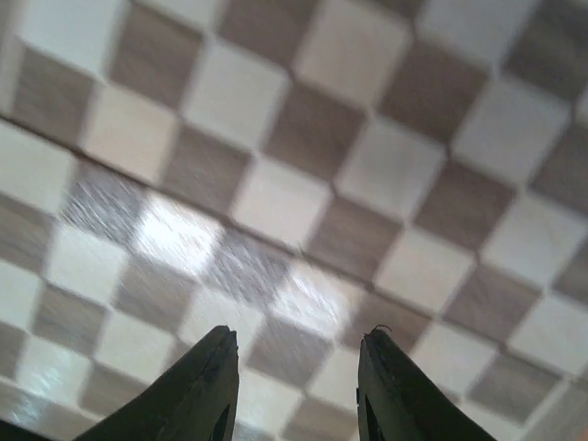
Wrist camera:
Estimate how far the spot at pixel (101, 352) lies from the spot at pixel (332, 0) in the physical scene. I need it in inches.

Estimated: 6.7 inches.

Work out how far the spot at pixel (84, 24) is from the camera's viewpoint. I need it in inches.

Estimated at 5.2 inches.

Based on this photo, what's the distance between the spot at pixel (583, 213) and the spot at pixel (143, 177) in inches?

That's roughly 6.4 inches.

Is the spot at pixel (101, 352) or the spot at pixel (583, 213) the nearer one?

Pretty sure it's the spot at pixel (583, 213).

